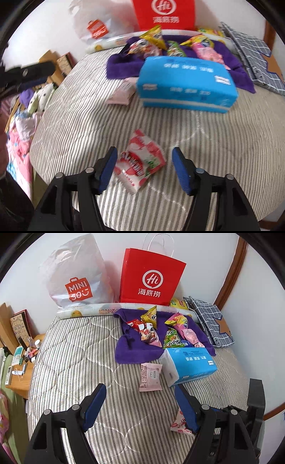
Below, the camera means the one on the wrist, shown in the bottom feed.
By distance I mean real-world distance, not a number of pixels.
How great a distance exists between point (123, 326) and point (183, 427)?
325mm

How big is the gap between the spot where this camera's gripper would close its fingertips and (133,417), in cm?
12.0

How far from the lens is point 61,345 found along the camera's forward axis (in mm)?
272

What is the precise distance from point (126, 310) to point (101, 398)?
0.352m

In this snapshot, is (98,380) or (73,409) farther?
(98,380)

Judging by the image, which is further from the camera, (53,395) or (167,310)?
(167,310)

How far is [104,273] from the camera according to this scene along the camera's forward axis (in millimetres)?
291

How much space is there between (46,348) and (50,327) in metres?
0.110

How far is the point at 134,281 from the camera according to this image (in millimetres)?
350

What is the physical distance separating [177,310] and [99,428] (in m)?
0.515

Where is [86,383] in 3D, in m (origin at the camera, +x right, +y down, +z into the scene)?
(-0.125, 0.064, 0.226)

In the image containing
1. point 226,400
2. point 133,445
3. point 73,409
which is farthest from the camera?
point 226,400

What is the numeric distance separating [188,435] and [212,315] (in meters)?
0.637

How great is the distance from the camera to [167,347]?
0.326m

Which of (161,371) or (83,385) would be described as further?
(161,371)

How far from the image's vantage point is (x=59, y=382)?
0.681 feet

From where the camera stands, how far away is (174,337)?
31.5 centimetres

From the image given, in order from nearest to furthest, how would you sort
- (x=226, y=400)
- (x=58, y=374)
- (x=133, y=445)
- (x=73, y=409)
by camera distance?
(x=73, y=409) < (x=133, y=445) < (x=58, y=374) < (x=226, y=400)

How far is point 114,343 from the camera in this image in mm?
317

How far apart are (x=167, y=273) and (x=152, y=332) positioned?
0.276m

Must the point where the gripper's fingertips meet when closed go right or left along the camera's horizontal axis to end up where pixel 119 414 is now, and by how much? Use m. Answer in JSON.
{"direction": "left", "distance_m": 0.044}

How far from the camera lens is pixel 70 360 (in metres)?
0.251

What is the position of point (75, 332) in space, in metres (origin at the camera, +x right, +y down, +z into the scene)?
(-0.217, -0.078, 0.311)

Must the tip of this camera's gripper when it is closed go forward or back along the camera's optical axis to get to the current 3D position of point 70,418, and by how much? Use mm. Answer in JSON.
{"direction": "back", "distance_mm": 75}

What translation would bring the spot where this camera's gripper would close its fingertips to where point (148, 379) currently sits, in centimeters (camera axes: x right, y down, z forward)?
(1.7, 1.9, 12.0)

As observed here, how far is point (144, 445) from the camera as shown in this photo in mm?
170

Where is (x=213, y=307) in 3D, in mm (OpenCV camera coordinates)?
(460, -308, 533)
